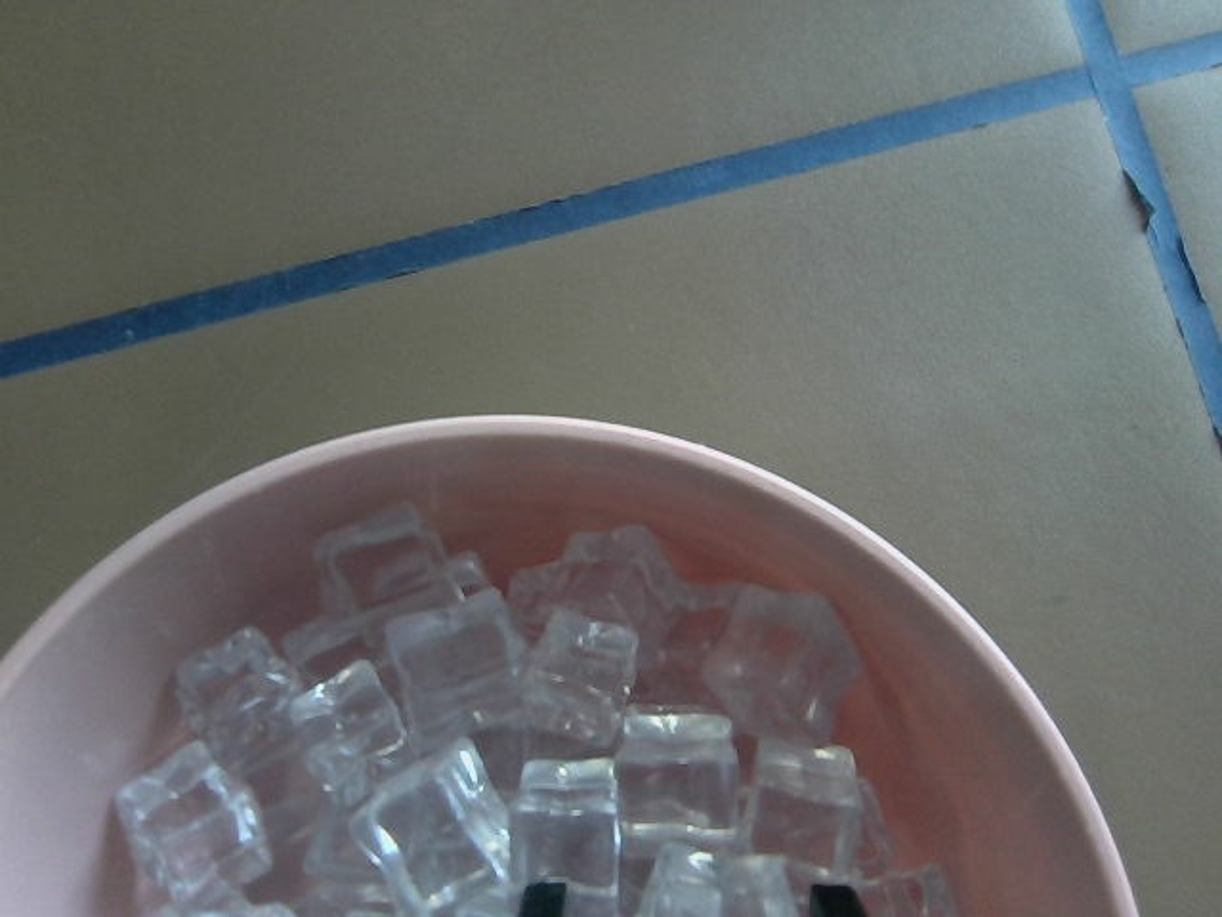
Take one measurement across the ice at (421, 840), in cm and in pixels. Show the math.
Actual span ~ 2.6 cm
Endpoints: (376, 863), (501, 801)
Span in pixels = sqrt((501 - 376)**2 + (863 - 801)**2) = 140 px
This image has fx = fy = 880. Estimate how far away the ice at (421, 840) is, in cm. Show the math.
Depth = focal length * actual span / span in pixels = 880 * 2.6 / 140 = 16.3 cm
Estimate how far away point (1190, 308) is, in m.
0.251
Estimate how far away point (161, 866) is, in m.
0.174
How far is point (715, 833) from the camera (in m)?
0.172
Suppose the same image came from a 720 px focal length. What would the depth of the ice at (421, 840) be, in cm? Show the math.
Depth = focal length * actual span / span in pixels = 720 * 2.6 / 140 = 13.4 cm
